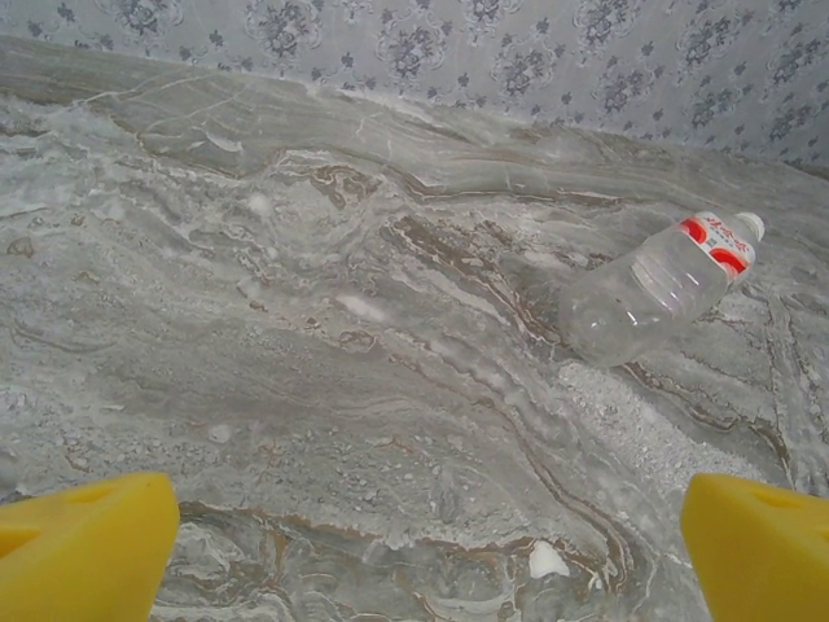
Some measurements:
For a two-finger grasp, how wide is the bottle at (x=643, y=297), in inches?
2.4 inches
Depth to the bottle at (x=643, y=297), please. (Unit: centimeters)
30.6 centimeters
